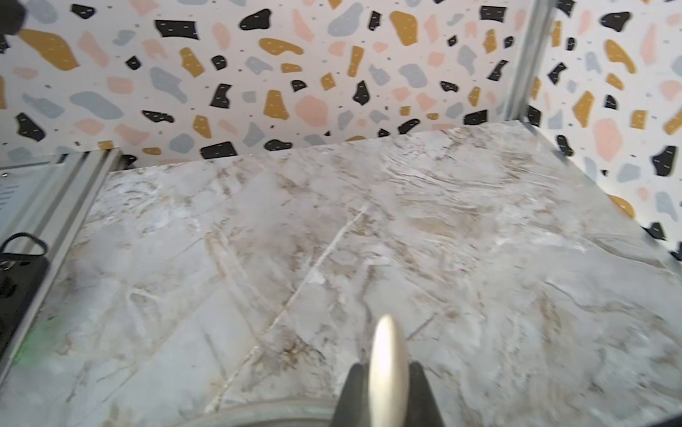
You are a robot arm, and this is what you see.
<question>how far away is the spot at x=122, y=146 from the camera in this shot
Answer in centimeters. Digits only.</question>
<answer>60.8</answer>
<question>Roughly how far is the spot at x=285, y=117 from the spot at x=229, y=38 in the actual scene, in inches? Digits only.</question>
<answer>5.6</answer>
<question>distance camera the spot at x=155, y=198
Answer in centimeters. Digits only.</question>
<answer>51.9</answer>
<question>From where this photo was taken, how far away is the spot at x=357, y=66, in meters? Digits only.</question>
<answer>0.578</answer>
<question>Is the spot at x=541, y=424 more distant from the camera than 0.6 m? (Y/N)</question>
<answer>N.</answer>
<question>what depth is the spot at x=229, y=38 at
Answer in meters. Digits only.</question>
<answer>0.528</answer>
